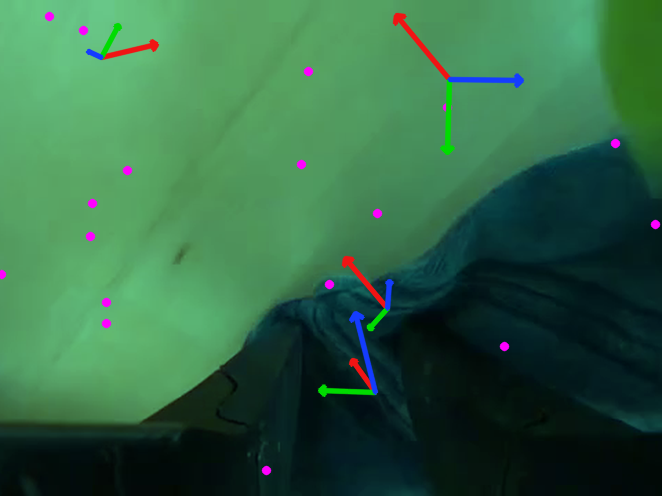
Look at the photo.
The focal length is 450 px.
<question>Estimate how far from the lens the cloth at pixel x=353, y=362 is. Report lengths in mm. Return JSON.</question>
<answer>{"result_mm": 103}</answer>
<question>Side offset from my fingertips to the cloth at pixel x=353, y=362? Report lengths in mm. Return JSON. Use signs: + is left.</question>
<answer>{"left_mm": -3}</answer>
